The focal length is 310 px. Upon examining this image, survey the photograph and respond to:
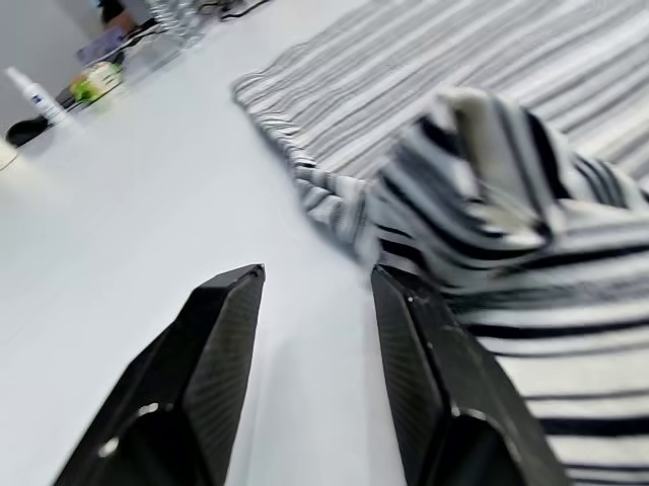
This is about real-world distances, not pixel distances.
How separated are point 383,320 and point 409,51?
9.42 inches

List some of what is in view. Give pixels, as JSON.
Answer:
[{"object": "bottle", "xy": [35, 96]}]

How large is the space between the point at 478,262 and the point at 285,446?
0.079 m

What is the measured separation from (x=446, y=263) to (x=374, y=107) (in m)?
0.159

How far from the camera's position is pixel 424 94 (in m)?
0.192

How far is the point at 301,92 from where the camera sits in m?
0.264

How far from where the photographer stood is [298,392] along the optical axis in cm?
10.6

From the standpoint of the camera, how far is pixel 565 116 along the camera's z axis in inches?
5.29

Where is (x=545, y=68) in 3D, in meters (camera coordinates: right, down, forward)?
(0.114, -0.101, 0.160)

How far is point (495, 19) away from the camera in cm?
21.4

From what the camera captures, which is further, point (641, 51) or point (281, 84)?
point (281, 84)

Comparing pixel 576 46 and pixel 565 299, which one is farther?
pixel 576 46

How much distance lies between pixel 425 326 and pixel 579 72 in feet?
0.561

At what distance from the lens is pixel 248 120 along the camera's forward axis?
0.919 feet

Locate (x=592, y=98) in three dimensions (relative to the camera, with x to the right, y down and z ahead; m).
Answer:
(0.118, -0.072, 0.135)

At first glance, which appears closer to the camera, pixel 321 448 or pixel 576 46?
pixel 321 448

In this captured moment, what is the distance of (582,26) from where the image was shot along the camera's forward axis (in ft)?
0.554

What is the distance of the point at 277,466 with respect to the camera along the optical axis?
3.68 inches
